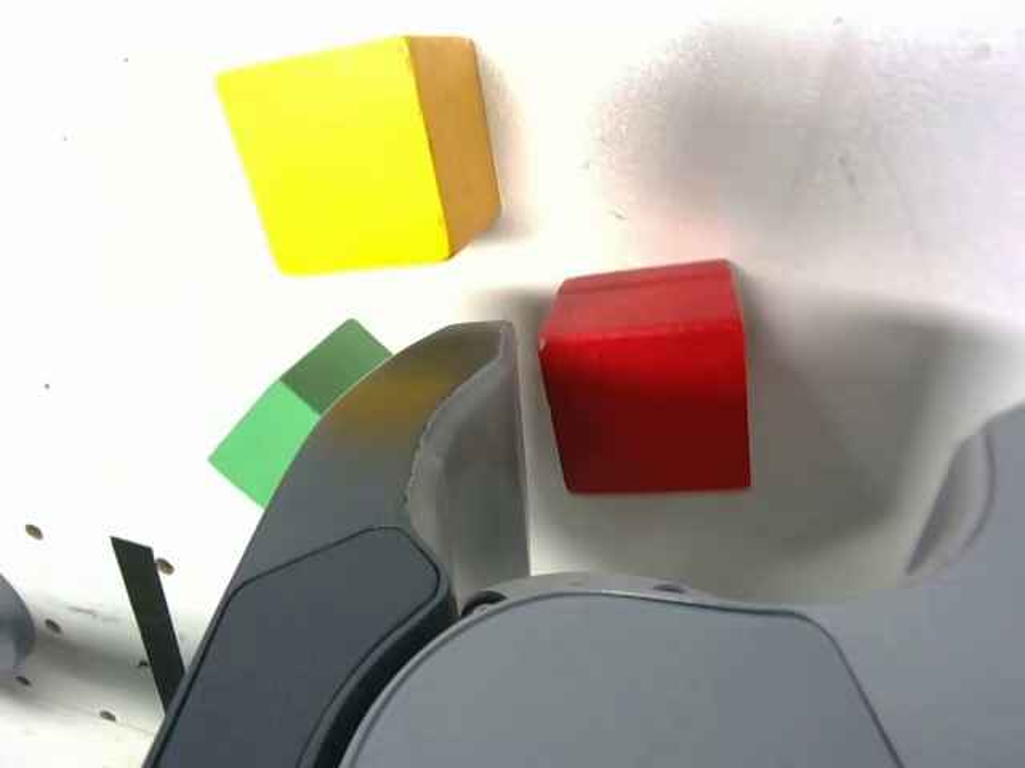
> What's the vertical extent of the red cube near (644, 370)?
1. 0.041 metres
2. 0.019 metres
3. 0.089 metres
1
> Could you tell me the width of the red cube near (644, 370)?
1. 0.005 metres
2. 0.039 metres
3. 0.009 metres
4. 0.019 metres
2
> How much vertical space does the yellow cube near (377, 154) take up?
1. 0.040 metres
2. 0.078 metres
1
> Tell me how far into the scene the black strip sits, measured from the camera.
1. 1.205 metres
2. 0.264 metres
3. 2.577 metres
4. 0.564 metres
2
